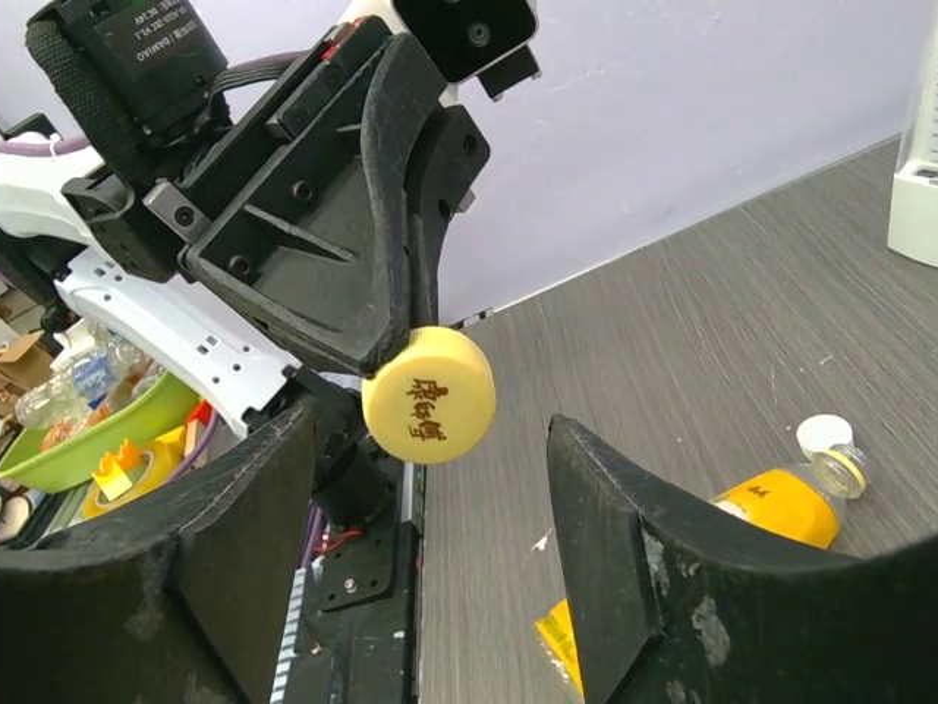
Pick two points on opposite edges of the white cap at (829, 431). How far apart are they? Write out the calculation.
Real size: about 3.1 cm
Edges: (799, 442), (849, 425)
Size in the image = sqrt((849 - 799)^2 + (442 - 425)^2) = 53 px
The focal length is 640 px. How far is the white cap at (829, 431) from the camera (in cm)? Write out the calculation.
Depth = focal length * real size / size in the image = 640 * 3.1 / 53 = 37.4 cm
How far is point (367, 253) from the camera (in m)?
0.162
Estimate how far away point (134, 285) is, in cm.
49.8
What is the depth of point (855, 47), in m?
0.629
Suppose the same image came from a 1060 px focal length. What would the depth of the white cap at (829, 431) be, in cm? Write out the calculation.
Depth = focal length * real size / size in the image = 1060 * 3.1 / 53 = 62.0 cm
